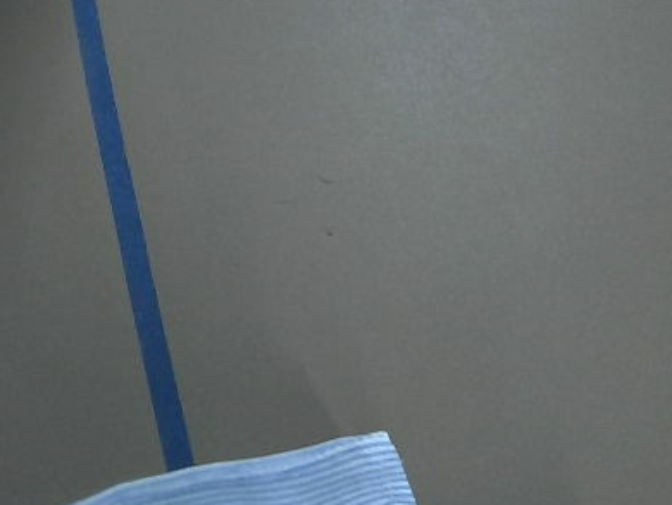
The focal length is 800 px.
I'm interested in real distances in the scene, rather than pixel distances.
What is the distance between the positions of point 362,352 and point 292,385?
0.093ft

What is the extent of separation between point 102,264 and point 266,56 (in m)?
0.107

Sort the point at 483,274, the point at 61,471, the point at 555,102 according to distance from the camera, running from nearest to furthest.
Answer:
1. the point at 61,471
2. the point at 483,274
3. the point at 555,102

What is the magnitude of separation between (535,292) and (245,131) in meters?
0.128

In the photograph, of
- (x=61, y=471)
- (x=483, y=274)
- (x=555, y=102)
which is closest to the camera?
(x=61, y=471)

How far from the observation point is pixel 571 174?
1.021 feet

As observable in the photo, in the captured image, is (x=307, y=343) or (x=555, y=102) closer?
(x=307, y=343)

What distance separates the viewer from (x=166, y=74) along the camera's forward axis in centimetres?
32.4

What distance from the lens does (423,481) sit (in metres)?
0.277

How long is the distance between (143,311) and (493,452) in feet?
0.449

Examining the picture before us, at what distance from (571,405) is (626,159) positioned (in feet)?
0.323

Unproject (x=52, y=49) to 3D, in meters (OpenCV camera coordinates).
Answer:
(-0.118, -0.084, 0.328)

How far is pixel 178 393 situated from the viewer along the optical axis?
28.6 cm

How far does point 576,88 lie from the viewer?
1.057 ft

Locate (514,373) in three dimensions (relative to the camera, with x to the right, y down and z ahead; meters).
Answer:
(0.064, 0.043, 0.289)

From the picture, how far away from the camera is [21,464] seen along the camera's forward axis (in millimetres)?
278

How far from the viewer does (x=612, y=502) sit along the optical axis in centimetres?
27.5

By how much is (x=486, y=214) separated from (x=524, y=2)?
9.4cm

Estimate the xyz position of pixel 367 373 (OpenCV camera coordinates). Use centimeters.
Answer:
(1.2, 4.4, 28.9)

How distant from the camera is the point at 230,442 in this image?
28.1 cm

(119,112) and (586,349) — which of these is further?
(119,112)

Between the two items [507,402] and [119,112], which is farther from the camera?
[119,112]

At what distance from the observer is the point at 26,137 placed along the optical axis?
0.316 metres
